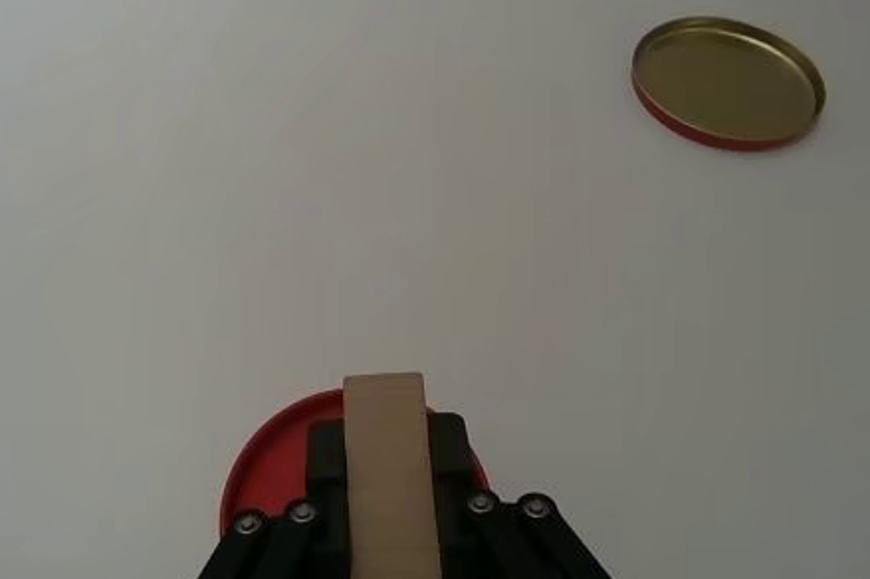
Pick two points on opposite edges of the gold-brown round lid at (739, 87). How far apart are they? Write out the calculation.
Real size ≈ 6.3 cm
Edges: (632, 57), (820, 111)
Size in pixels = √((820 − 632)² + (111 − 57)²) = 196 px
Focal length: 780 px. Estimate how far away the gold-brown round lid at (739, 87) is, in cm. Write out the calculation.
Depth = focal length × real size / size in pixels = 780 × 6.3 / 196 = 25.1 cm
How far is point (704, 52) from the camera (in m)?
0.28
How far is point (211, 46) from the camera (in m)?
0.28
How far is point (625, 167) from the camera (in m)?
0.25
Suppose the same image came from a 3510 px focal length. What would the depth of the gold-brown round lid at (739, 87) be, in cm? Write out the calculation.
Depth = focal length × real size / size in pixels = 3510 × 6.3 / 196 = 112.8 cm
